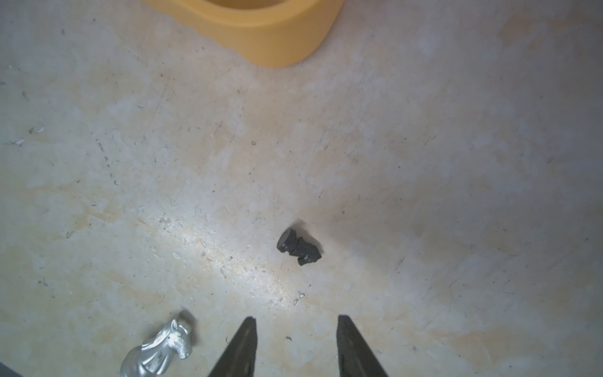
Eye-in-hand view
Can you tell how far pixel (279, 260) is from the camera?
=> 0.163 meters
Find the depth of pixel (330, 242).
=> 0.158 meters
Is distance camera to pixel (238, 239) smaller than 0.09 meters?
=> Nope
